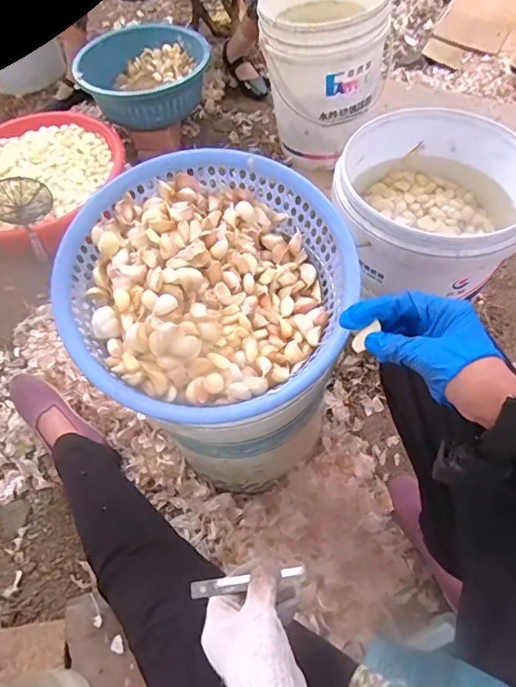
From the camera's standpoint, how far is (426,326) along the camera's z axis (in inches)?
14.74

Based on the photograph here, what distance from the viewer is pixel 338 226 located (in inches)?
22.27

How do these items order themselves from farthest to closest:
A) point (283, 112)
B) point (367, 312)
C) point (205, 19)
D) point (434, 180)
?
1. point (205, 19)
2. point (283, 112)
3. point (434, 180)
4. point (367, 312)

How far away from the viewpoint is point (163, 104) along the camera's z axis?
122.5 centimetres

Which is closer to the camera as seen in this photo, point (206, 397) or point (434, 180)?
point (206, 397)

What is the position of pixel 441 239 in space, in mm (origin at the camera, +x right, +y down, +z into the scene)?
(250, -142, 639)

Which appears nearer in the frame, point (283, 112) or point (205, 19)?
point (283, 112)

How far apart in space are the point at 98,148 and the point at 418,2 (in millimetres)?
1254

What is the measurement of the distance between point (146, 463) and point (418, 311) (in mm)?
620

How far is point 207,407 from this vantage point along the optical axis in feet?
1.662

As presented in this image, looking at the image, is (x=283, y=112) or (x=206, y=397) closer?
(x=206, y=397)

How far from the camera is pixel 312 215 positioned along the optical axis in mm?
594

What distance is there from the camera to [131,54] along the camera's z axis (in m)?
1.350

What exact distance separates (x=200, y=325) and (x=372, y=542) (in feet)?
1.458

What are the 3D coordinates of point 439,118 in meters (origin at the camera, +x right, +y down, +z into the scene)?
(0.310, -0.386, 0.800)

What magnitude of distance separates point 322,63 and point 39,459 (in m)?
1.023

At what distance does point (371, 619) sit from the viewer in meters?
0.686

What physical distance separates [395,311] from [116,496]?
499 mm

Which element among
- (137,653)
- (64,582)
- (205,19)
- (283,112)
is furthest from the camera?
(205,19)

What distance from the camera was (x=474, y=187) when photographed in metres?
0.831

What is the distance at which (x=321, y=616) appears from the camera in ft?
2.214

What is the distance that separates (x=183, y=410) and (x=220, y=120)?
1226 mm

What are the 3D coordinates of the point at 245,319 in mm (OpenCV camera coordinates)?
(-14, -28, 554)
